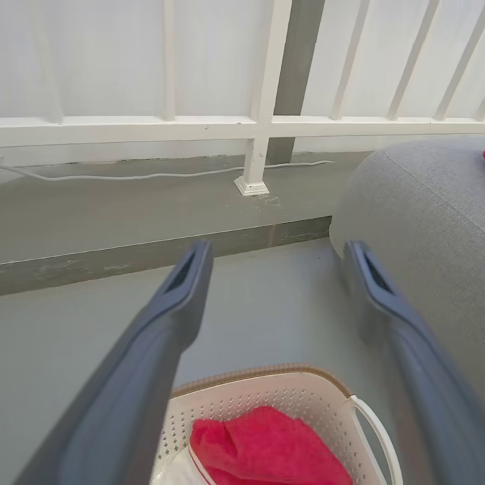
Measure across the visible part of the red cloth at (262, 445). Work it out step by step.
True span ~ 17.0 cm
Edges: (190, 445), (325, 445)
Apparent span = 325 - 190 = 135 px
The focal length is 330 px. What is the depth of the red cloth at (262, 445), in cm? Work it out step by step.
Distance from the camera = focal length * true span / apparent span = 330 * 17.0 / 135 = 41.6 cm
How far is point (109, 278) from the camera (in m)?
0.651
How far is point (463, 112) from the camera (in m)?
1.099
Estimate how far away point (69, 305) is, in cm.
59.0
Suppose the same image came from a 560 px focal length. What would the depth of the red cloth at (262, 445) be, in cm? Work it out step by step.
Distance from the camera = focal length * true span / apparent span = 560 * 17.0 / 135 = 70.5 cm
